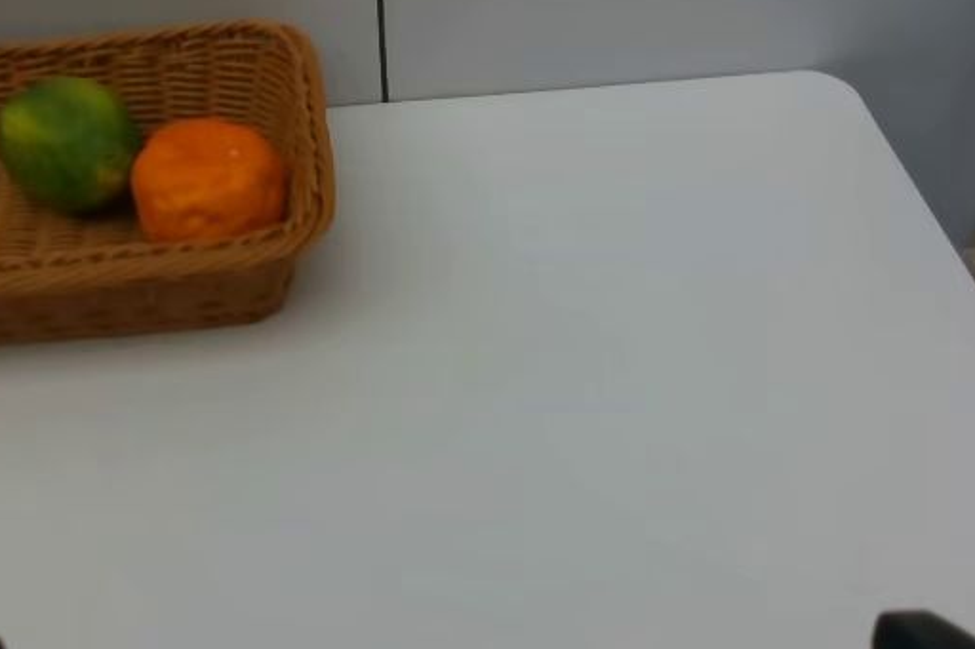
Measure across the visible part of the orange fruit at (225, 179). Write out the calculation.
Physical size ≈ 7.0 cm
Opposite edges: (132, 179), (286, 179)
Size in the image = 286 − 132 = 154 px
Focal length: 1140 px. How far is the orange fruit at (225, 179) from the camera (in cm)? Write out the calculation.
Depth = focal length × physical size ÷ size in the image = 1140 × 7.0 ÷ 154 = 51.8 cm
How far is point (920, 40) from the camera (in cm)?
64.6
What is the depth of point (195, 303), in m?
0.518
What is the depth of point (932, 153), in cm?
70.4
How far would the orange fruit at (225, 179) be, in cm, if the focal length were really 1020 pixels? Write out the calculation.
Depth = focal length × physical size ÷ size in the image = 1020 × 7.0 ÷ 154 = 46.4 cm
